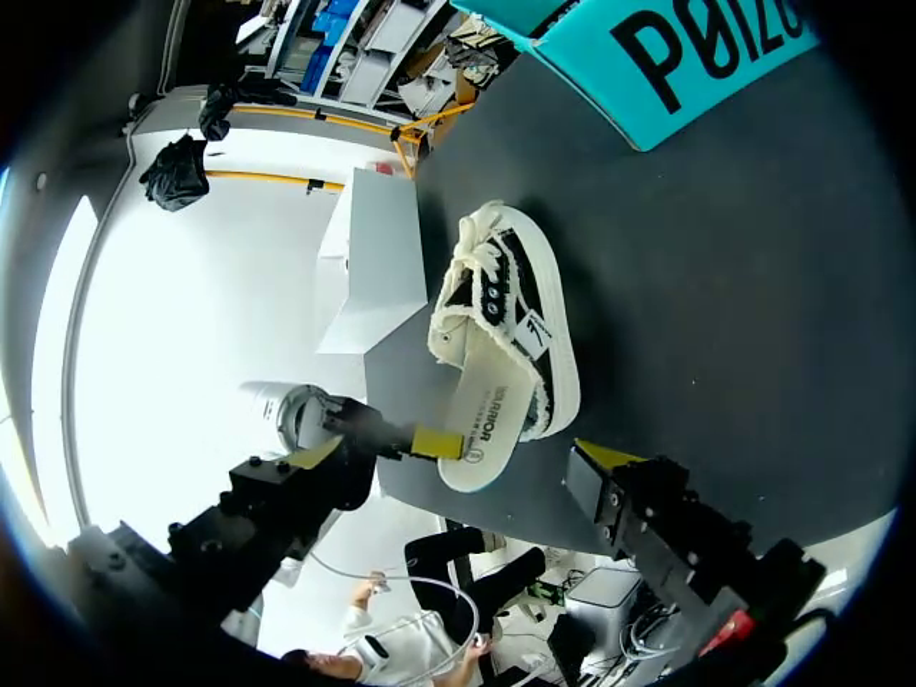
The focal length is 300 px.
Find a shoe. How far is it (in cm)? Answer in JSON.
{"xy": [501, 329], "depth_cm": 23.9}
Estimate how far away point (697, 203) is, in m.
0.167
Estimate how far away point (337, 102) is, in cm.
151.8
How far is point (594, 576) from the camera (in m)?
0.760
